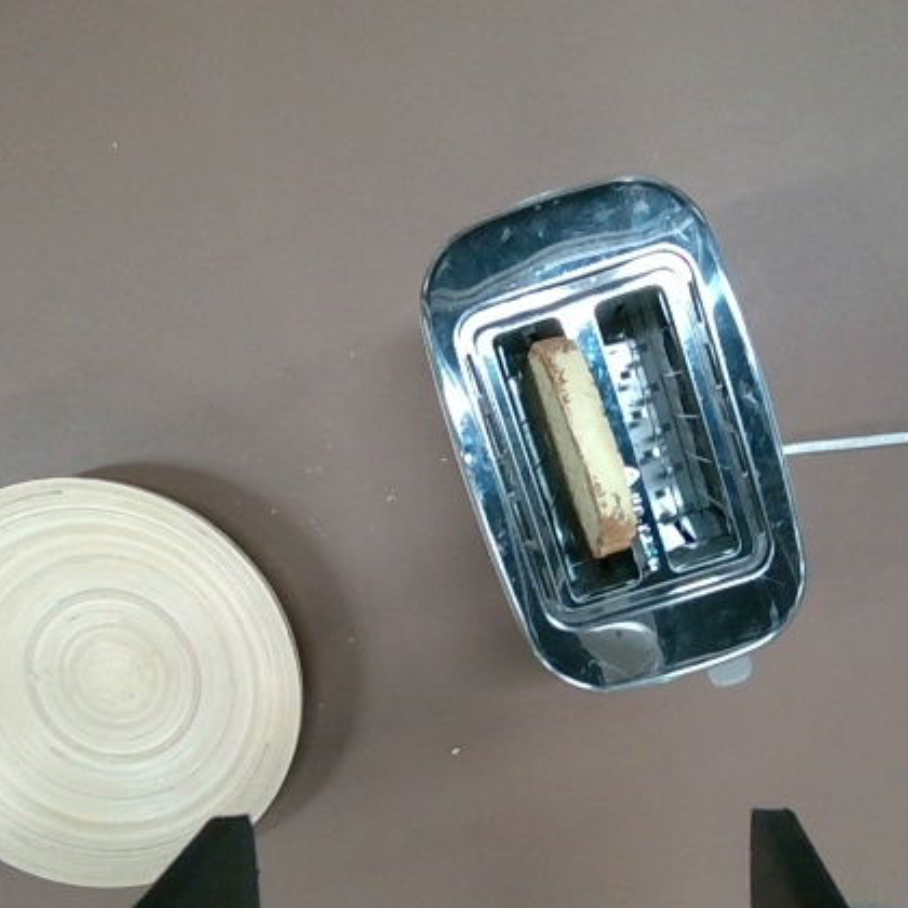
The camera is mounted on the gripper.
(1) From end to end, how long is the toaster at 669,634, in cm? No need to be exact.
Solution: 24
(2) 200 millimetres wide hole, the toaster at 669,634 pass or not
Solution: yes
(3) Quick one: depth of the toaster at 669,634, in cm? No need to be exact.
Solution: 43
